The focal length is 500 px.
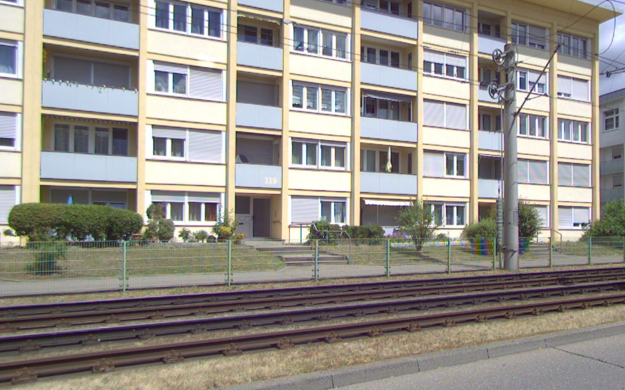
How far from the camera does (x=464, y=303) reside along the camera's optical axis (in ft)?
32.4

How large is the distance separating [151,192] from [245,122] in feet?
16.5

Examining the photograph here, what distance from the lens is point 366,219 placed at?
85.6ft

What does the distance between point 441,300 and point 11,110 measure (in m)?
17.4

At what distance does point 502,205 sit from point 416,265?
398 centimetres

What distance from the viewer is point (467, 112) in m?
27.9

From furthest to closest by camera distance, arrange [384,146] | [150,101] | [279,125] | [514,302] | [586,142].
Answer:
[586,142] → [384,146] → [279,125] → [150,101] → [514,302]

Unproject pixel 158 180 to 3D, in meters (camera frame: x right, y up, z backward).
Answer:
(-6.44, 0.56, -21.06)

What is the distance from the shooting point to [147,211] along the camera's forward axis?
19524mm

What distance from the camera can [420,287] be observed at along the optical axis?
11.9 m

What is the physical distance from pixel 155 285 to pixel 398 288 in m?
5.73

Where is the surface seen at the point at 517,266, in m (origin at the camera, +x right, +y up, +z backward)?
(7.27, -2.44, -17.43)

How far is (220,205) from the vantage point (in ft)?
72.5

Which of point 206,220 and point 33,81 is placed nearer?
point 33,81

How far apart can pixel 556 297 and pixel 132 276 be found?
33.4ft

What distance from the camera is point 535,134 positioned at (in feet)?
98.5

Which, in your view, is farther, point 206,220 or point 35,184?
point 206,220

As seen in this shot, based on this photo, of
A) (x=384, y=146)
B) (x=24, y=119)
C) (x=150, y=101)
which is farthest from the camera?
(x=384, y=146)

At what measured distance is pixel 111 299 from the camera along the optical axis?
988 centimetres

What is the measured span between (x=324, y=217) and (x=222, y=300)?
50.2 ft

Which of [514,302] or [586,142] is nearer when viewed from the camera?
[514,302]

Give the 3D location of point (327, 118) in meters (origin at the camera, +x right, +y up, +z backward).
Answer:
(0.75, 3.59, -24.36)

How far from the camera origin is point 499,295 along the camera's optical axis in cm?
1080
